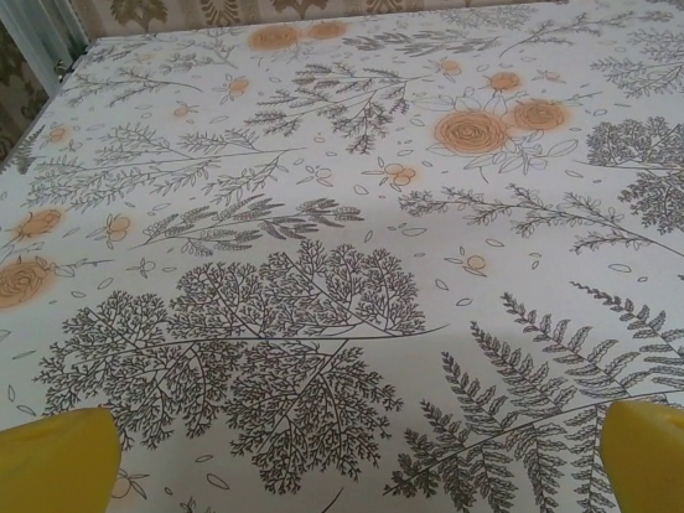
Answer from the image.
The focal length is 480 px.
Query: Who's farther from the camera here, pixel 191,157 or pixel 545,281?
Result: pixel 191,157
Query: Who's farther from the camera here, pixel 462,219 or pixel 187,487?
Result: pixel 462,219
Query: Who's farther from the camera here, pixel 428,390 or pixel 606,181?
Result: pixel 606,181
